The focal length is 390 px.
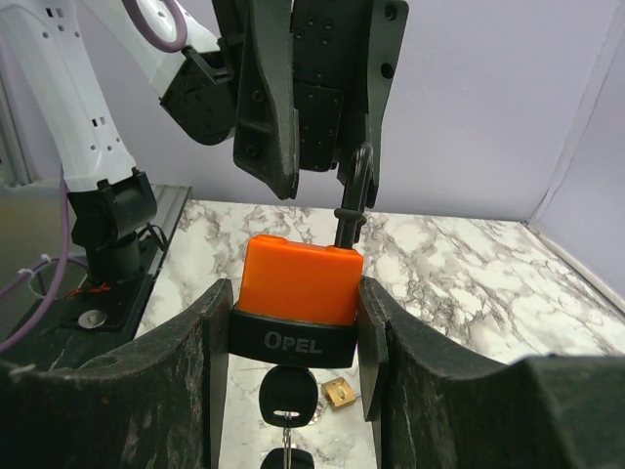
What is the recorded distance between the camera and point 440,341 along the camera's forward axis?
0.277ft

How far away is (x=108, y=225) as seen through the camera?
1.429 feet

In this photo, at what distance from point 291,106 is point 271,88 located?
0.041 feet

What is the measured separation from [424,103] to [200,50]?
0.505m

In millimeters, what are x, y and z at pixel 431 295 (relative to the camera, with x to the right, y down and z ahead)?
(175, 89, 576)

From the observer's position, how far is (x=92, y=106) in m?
0.400

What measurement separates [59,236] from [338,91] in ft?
1.776

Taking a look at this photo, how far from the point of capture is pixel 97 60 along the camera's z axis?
630 millimetres

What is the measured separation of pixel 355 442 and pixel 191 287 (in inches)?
11.38

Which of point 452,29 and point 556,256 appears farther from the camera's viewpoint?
point 556,256

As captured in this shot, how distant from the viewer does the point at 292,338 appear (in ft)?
0.429

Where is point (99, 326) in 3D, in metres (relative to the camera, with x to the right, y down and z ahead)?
(-0.246, 0.103, 0.435)

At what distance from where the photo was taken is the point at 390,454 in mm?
85

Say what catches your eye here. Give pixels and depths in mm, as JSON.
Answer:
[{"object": "orange padlock", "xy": [298, 278], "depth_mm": 132}, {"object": "black-headed key", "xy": [286, 396], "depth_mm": 144}, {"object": "small brass lock", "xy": [339, 392], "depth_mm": 400}]

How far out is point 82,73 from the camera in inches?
15.28

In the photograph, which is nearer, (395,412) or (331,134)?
(395,412)

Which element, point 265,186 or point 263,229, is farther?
point 265,186

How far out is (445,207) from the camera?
2.742 ft
